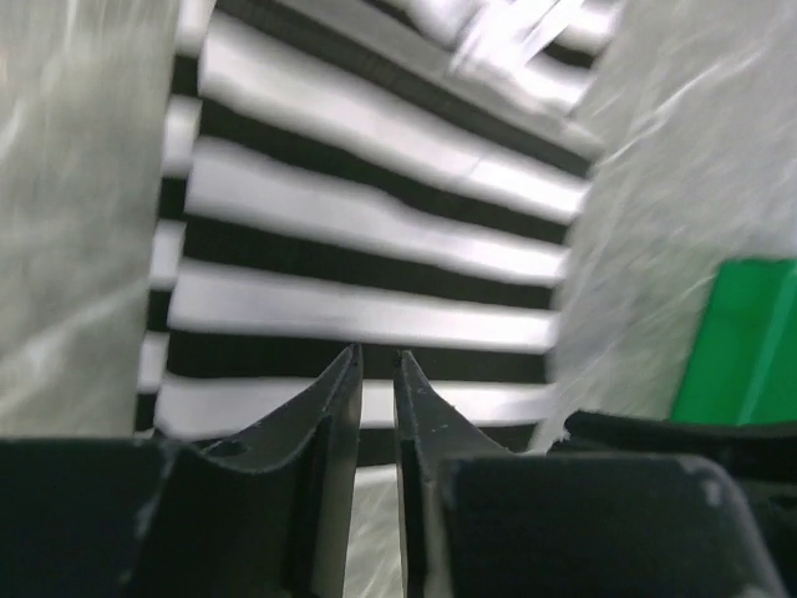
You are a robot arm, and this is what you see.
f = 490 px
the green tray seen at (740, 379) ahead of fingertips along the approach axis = 143 mm
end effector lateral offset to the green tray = Right: 310 mm
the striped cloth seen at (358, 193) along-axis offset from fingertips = 83 mm
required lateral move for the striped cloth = Left
